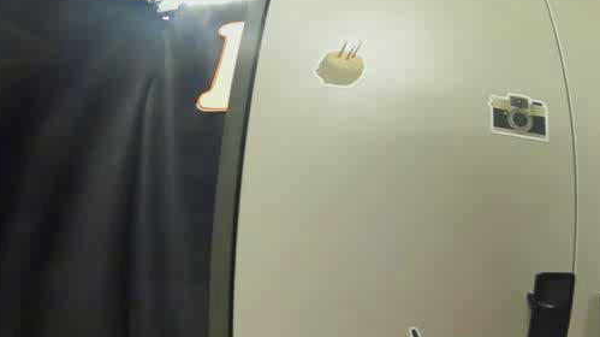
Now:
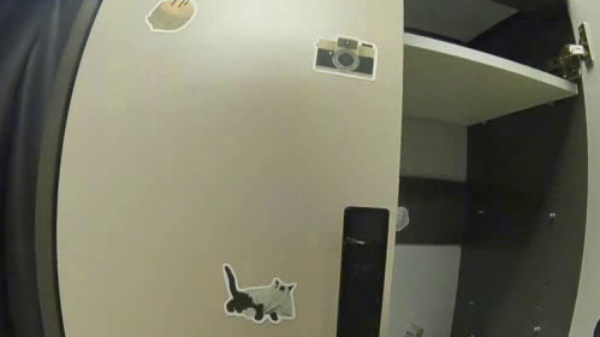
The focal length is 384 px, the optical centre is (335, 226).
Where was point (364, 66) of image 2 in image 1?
[538, 127]
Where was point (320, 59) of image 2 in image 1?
[496, 120]
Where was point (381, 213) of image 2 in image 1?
[568, 278]
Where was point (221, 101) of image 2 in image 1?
[407, 162]
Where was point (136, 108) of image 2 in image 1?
[318, 167]
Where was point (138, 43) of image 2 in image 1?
[311, 98]
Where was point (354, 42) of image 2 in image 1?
[525, 101]
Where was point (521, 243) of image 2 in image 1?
out of view
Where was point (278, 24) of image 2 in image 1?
[450, 80]
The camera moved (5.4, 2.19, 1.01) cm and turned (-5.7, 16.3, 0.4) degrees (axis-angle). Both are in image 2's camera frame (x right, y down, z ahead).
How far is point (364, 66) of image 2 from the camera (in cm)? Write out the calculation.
In image 1: (538, 127)
Lens distortion: too large to triangulate
Depth by eye ≈ 26.9 cm
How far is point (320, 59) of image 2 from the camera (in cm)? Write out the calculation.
In image 1: (496, 120)
Lens distortion: too large to triangulate
Depth by eye ≈ 26.1 cm
